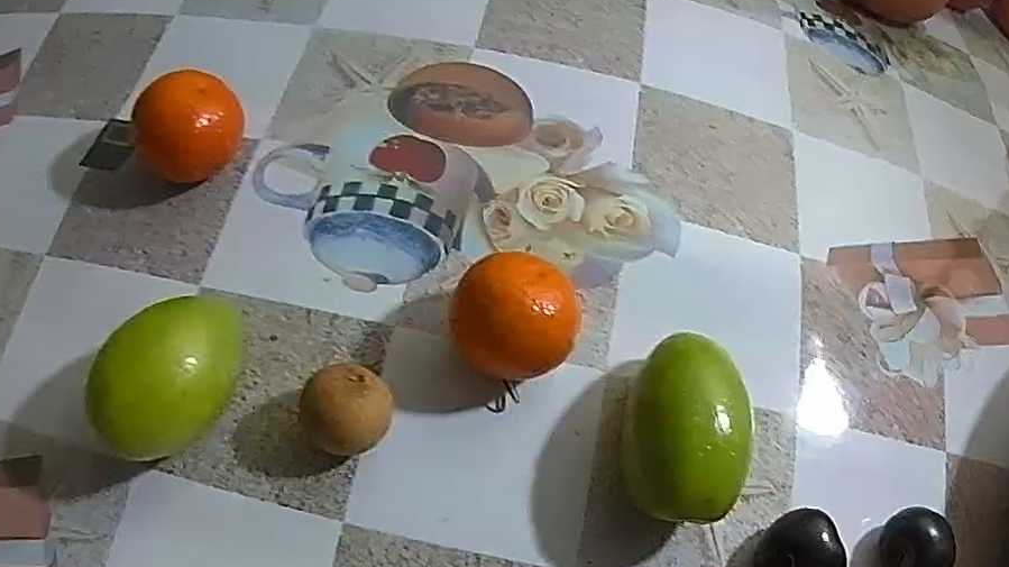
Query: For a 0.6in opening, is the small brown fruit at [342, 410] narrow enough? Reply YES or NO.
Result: NO
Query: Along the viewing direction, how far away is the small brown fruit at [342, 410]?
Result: 17.6cm
